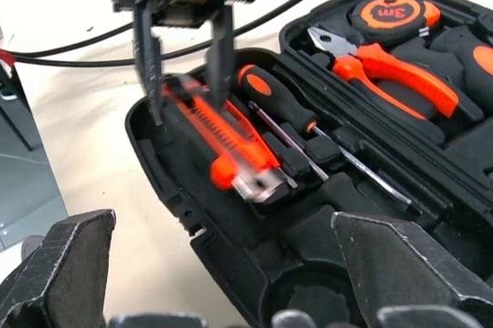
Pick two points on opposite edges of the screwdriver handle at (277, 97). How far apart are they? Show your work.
Real span: about 2.3 cm
Edge pixels: (267, 112), (285, 87)
Apparent span = sqrt((285 - 267)^2 + (112 - 87)^2) = 31 px
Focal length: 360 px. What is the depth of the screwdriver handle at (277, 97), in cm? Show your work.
Depth = focal length * real span / apparent span = 360 * 2.3 / 31 = 26.7 cm
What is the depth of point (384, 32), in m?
0.278
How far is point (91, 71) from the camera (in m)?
0.366
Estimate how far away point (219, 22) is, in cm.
22.3
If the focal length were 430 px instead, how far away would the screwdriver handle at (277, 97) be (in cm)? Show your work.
Depth = focal length * real span / apparent span = 430 * 2.3 / 31 = 31.9 cm
